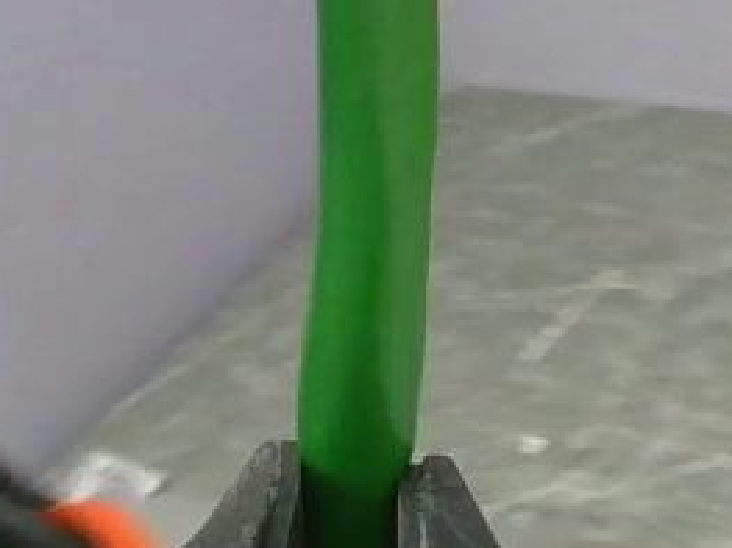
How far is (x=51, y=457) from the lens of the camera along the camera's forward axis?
828mm

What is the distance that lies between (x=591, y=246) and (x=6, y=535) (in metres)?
0.479

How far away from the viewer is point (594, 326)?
659 mm

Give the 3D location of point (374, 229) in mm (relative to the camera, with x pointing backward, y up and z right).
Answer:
(-126, 5, 1)

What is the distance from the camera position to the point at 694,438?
563 mm

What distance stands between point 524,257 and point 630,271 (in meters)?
0.079

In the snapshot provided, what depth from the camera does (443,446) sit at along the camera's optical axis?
642 mm

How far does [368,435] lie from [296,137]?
2.596 feet

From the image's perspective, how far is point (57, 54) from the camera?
2.578 ft

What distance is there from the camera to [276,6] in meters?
0.880

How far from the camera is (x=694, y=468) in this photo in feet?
1.802

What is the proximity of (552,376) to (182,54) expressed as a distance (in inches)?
14.34

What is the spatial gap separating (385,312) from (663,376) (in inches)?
19.70

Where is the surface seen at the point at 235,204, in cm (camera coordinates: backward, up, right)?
(-88.8, 5.0, -9.4)

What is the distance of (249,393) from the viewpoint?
0.765 meters

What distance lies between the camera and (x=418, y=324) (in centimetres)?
13.1

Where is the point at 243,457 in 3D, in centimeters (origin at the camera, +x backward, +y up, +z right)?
(-71.8, -10.9, -7.2)
